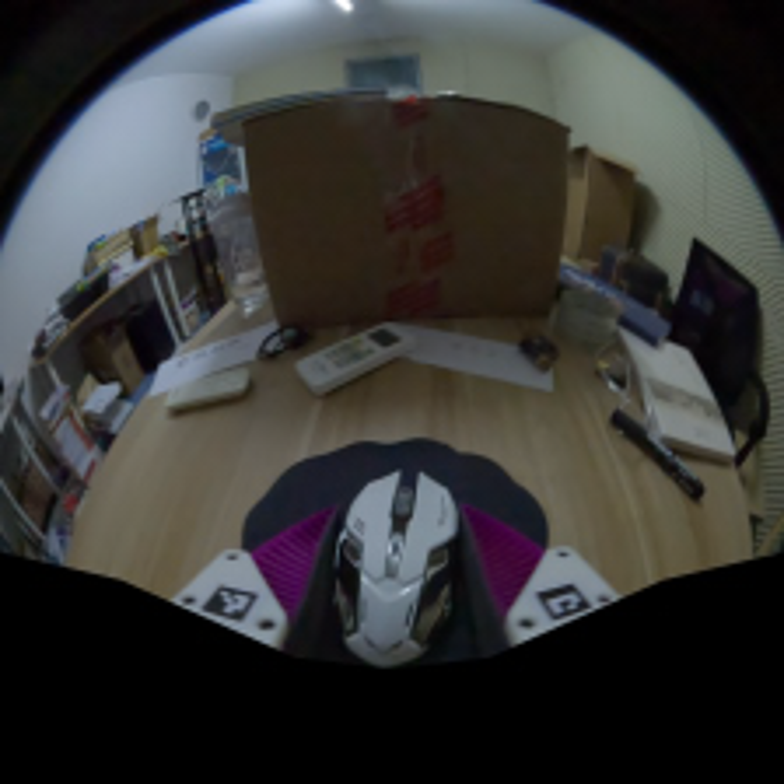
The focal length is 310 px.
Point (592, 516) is 0.0 cm above the table.
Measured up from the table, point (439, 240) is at 11.7 cm.
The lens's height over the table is 20.0 cm.
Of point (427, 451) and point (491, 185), point (427, 451) is lower.
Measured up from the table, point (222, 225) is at 17.0 cm.
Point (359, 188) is 18.8 cm above the table.
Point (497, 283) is 5.7 cm above the table.
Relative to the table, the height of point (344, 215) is 15.5 cm.
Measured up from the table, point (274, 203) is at 18.6 cm.
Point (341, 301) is 4.0 cm above the table.
